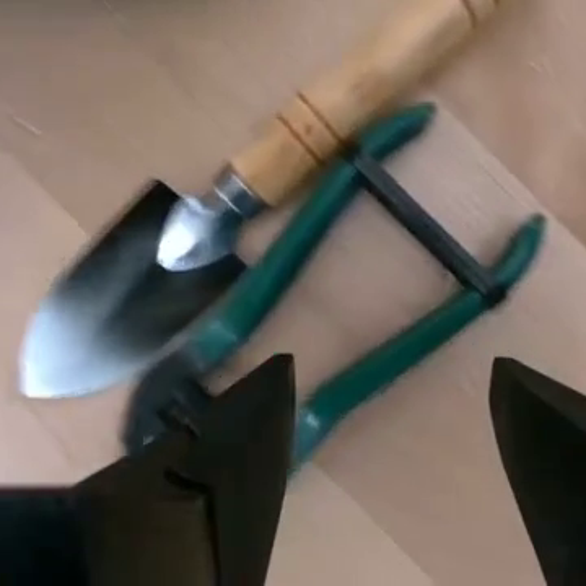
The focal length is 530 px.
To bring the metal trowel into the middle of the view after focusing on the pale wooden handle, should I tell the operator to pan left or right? Left
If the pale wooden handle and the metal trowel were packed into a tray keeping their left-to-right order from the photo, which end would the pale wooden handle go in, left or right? Right
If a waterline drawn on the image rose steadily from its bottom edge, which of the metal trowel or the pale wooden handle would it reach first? The metal trowel
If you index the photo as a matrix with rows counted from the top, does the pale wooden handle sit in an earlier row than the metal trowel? Yes
